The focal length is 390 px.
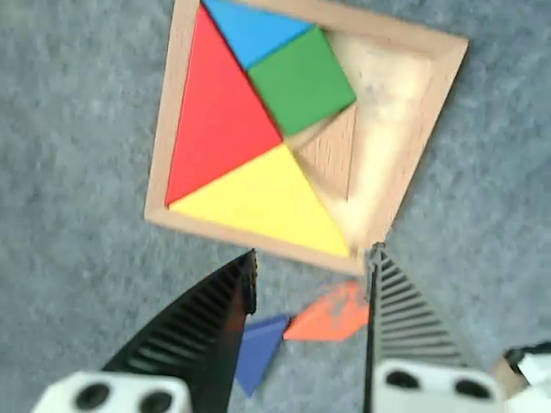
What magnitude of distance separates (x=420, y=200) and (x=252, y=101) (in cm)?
9.4

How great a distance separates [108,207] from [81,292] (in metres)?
0.060

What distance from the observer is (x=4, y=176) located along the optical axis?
0.204 metres

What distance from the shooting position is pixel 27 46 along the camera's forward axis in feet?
0.587

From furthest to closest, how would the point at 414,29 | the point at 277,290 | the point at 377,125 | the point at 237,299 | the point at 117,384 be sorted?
the point at 277,290
the point at 377,125
the point at 414,29
the point at 237,299
the point at 117,384

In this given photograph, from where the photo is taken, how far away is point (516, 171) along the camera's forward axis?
18.2 centimetres

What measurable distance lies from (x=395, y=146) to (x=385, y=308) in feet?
0.340

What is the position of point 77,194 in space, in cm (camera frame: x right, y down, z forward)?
(-10.4, -0.7, 20.5)

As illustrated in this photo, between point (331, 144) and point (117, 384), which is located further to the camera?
point (331, 144)

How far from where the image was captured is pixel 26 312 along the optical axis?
23.9 cm

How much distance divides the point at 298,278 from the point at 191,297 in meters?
0.120

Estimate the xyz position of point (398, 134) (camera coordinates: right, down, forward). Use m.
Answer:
(0.056, -0.033, 0.177)

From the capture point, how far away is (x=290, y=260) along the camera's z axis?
212 millimetres

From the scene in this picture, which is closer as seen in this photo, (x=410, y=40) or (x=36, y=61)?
(x=410, y=40)

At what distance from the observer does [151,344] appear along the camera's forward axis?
0.086 metres

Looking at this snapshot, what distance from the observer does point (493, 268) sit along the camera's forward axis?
202mm

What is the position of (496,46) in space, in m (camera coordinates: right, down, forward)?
(0.092, -0.067, 0.163)

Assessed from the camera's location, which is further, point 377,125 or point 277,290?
point 277,290

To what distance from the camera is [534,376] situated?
21.3cm

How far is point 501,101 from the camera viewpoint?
171mm

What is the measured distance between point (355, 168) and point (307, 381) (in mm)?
140

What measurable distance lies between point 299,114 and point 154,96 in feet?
0.226

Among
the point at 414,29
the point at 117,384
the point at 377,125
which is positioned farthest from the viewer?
the point at 377,125
